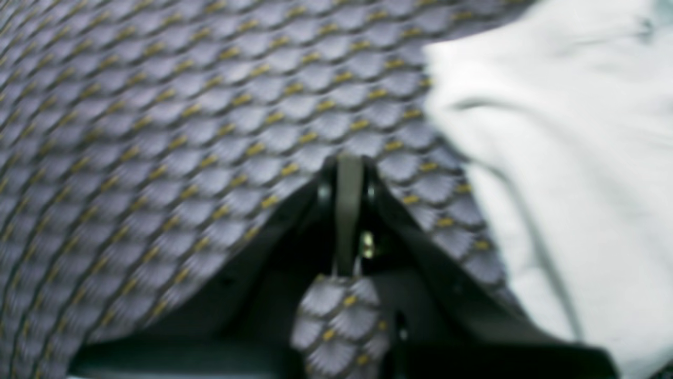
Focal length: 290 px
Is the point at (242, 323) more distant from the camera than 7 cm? no
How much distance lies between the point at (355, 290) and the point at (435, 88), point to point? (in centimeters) 15.7
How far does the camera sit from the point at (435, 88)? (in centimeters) 21.0
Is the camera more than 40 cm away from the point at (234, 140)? no
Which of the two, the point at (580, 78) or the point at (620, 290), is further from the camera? point at (580, 78)
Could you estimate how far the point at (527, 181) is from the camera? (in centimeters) 18.4
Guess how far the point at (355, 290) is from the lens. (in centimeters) 20.0
